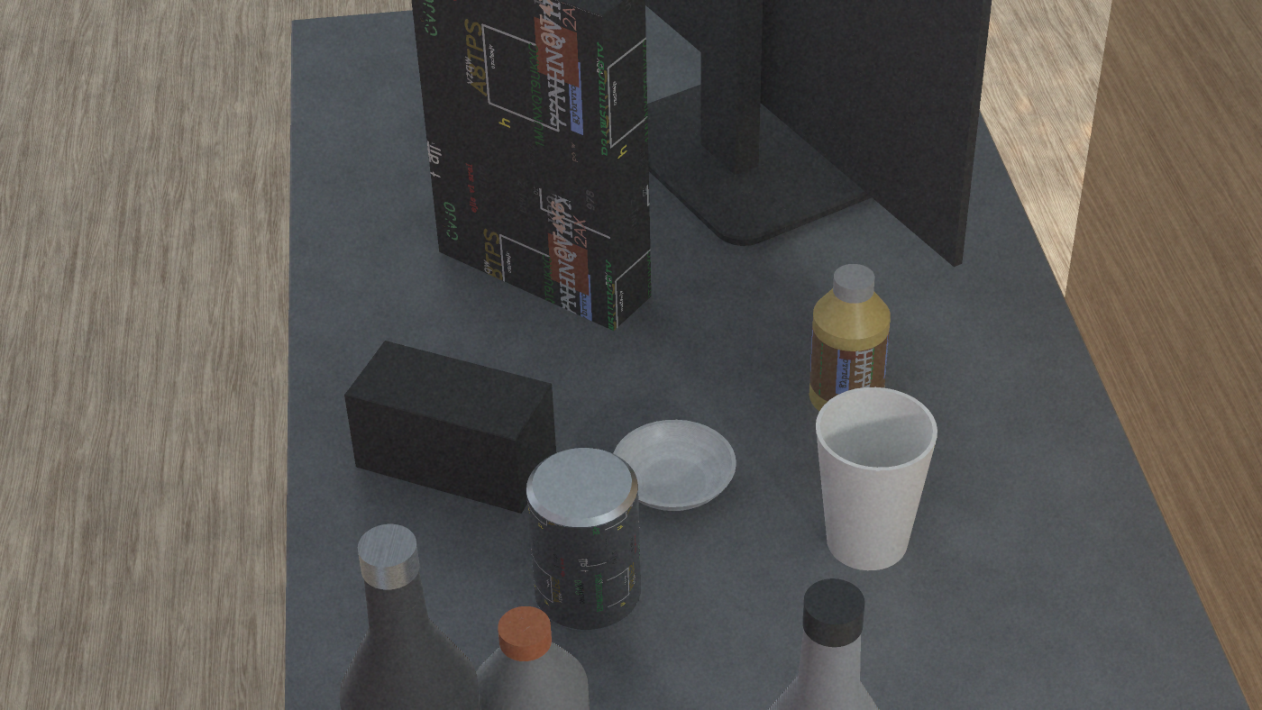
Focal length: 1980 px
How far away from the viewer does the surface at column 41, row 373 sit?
275cm

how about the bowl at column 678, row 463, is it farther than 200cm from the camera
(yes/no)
No

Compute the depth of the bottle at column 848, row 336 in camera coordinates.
145cm

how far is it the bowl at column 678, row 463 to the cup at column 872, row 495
19cm

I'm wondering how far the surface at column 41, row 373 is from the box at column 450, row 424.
151cm

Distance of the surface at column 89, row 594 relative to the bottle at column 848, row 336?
132cm

